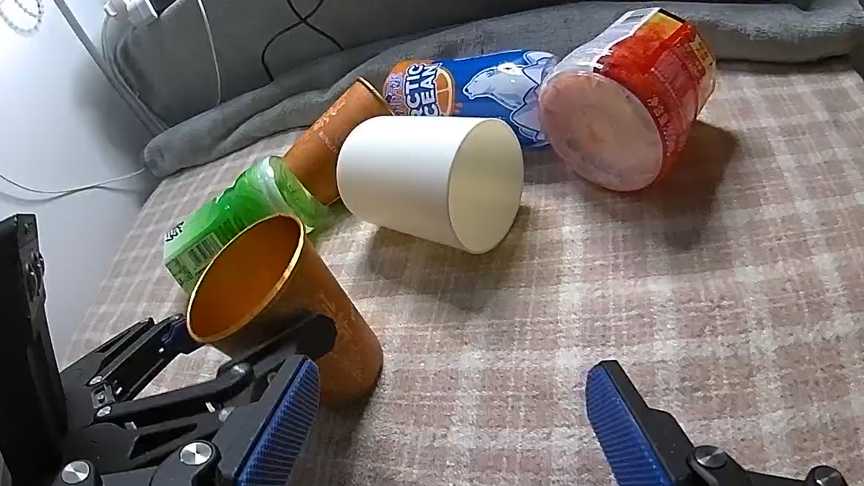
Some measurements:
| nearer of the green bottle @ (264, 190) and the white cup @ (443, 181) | The white cup. |
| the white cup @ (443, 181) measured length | 110 millimetres. |
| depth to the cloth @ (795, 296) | 169 millimetres. |
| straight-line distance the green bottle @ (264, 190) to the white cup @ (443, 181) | 143 millimetres. |
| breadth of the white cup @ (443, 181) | 66 millimetres. |
